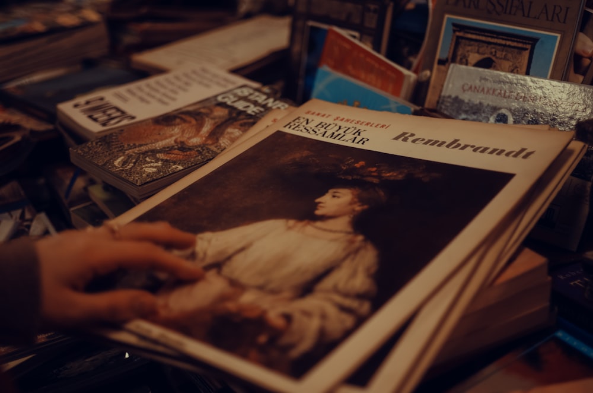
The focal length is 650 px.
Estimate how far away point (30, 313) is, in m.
0.388
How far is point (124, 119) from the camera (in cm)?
62.4
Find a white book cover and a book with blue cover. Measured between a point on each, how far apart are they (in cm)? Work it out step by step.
White book cover: pixel (144, 98), depth ≈ 67.0 cm
Book with blue cover: pixel (355, 93), depth ≈ 61.6 cm
Gap in the image plane ≈ 21.2 cm
Depth gap = 67.0 - 61.6 = 5.4 cm
Distance = √(gap in the image plane² + depth gap²) = √(21.2² + 5.4²) = 21.9 cm
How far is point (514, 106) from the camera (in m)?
0.534
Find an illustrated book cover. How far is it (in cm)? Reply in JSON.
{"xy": [173, 142], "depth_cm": 58.1}
